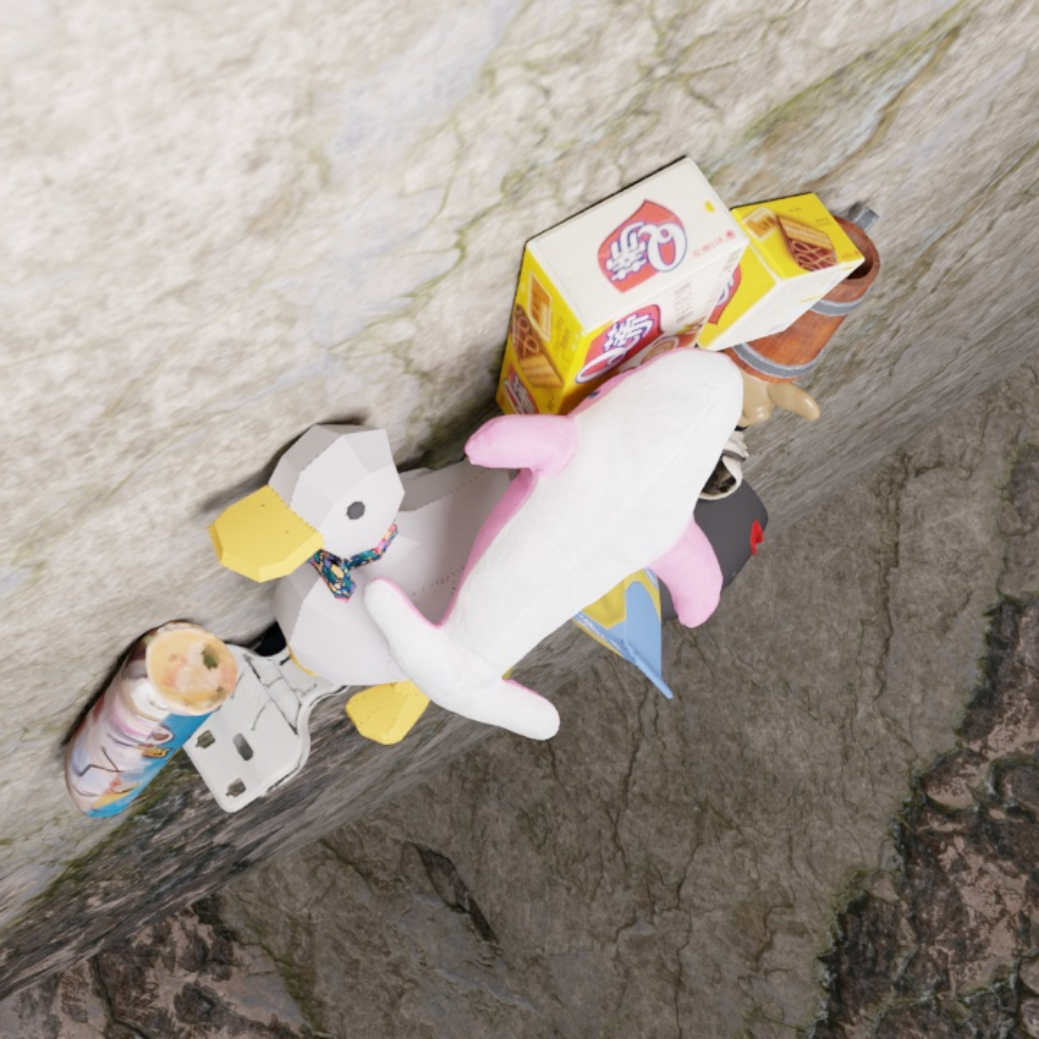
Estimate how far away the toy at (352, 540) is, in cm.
87.0
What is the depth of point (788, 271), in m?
0.864
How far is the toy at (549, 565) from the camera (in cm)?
79.7
